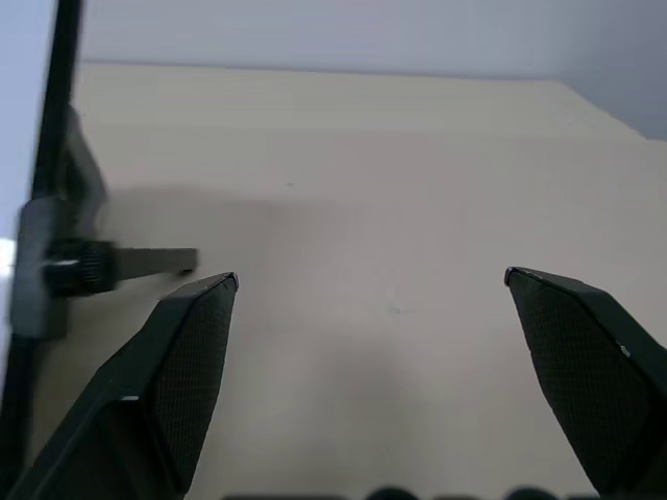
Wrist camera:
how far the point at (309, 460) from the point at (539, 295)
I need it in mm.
Around 86 mm.
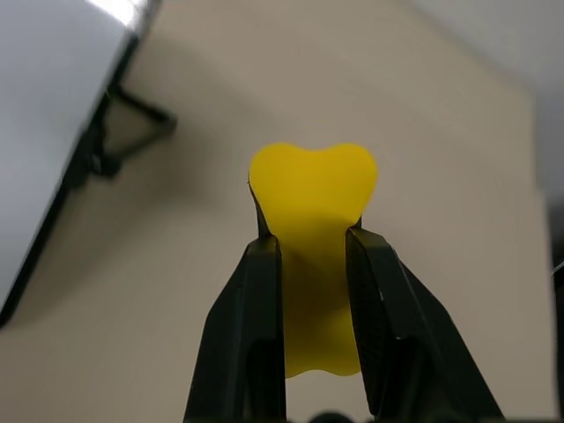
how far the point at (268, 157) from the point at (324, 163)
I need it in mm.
Around 16 mm.
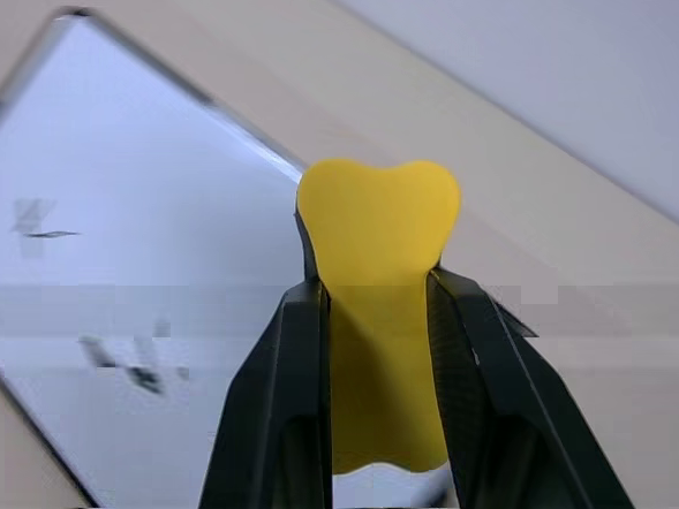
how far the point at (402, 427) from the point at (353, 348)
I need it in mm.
Around 19 mm.
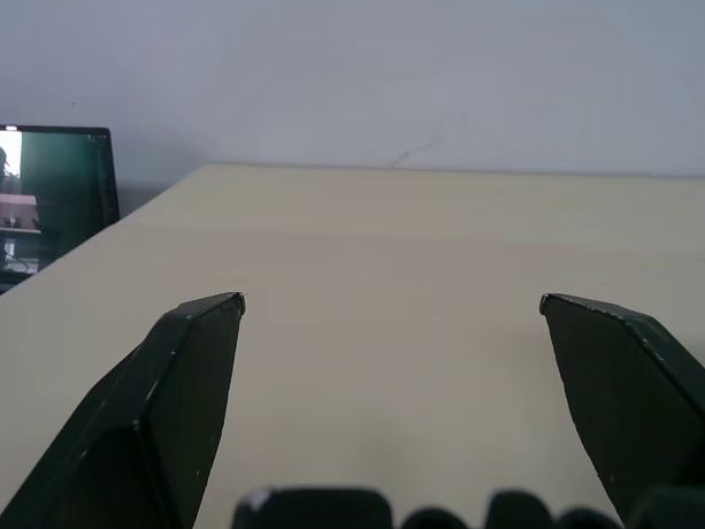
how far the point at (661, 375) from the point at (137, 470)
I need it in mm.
Around 75 mm.
